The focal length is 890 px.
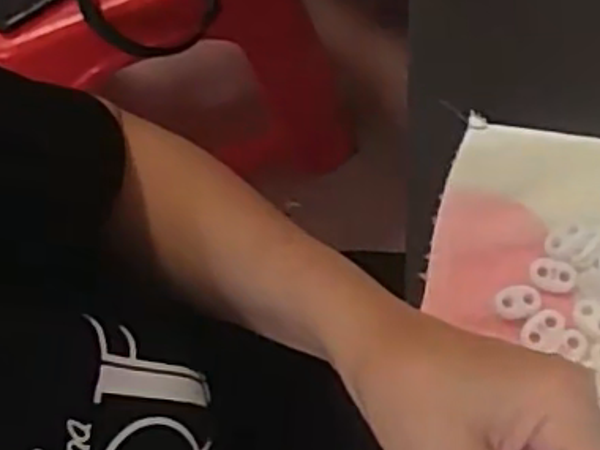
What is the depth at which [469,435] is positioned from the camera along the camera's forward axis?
0.313m

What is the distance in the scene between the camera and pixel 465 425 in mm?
313

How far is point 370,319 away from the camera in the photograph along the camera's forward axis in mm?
347

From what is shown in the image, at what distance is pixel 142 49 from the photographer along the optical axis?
0.810 metres

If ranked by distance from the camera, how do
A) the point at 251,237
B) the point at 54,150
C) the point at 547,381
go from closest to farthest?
the point at 547,381 < the point at 251,237 < the point at 54,150

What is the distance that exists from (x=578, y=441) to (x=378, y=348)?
79 millimetres

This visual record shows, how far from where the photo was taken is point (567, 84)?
0.562 metres

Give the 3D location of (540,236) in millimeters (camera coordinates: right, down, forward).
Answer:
(115, 5, 420)

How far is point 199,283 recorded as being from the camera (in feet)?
1.362

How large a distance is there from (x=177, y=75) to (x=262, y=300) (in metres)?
0.554

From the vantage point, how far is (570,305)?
0.409 meters

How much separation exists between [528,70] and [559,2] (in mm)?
53

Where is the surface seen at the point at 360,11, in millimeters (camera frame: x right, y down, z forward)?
(102, -356, 1468)

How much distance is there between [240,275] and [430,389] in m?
0.110

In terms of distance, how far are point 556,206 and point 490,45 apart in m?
0.169

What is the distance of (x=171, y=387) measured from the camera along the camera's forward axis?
0.366 m

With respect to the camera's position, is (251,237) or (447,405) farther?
(251,237)

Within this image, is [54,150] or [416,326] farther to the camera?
[54,150]

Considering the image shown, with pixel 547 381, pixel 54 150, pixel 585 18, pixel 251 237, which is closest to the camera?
pixel 547 381

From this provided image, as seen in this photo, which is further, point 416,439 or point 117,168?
point 117,168

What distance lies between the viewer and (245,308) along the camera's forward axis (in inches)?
15.76

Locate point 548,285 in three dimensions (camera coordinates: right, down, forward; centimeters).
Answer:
(11.7, 2.8, 41.3)

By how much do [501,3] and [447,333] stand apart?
27.2cm
